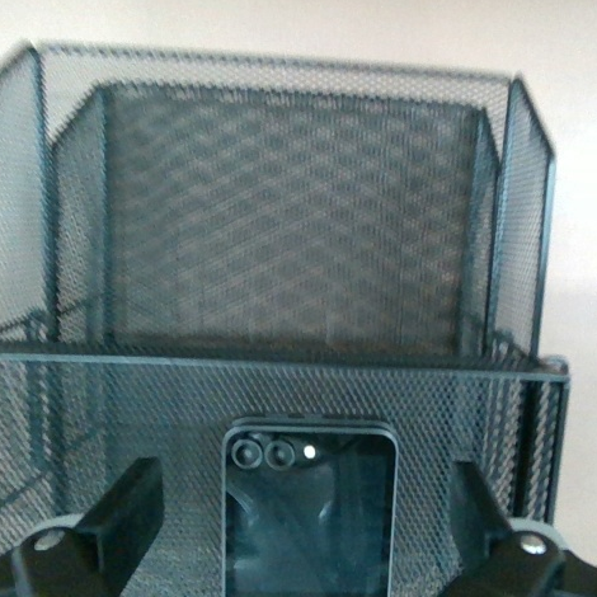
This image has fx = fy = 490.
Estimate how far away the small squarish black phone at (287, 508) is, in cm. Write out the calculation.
Physical size ~ 7.0 cm
Edge pixels: (224, 508), (394, 508)
Apparent size = 394 - 224 = 170 px
Depth = focal length * physical size / apparent size = 490 * 7.0 / 170 = 20.2 cm
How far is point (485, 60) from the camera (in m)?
0.312
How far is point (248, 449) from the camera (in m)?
0.199
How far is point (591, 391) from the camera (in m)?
0.345
